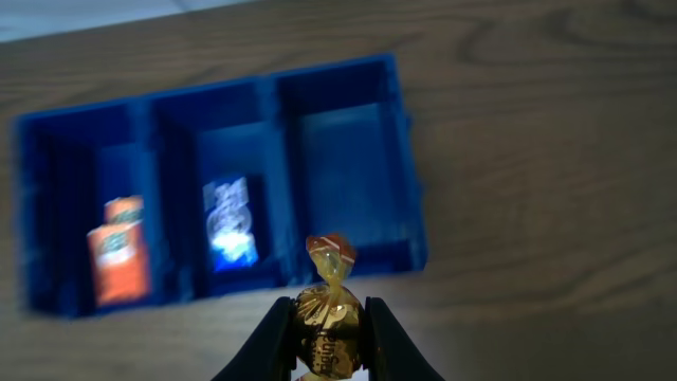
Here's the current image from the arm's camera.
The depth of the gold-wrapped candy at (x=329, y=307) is 8 centimeters.
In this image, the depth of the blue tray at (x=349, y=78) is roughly 28 centimeters.
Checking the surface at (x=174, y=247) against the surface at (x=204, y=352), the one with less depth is the surface at (x=174, y=247).
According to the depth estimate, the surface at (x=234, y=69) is 35 centimeters from the camera.
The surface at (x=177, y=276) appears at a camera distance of 27 centimeters.
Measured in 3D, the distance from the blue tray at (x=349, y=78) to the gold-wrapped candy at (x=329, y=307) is 23 centimeters.
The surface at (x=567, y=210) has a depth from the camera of 32 centimeters.
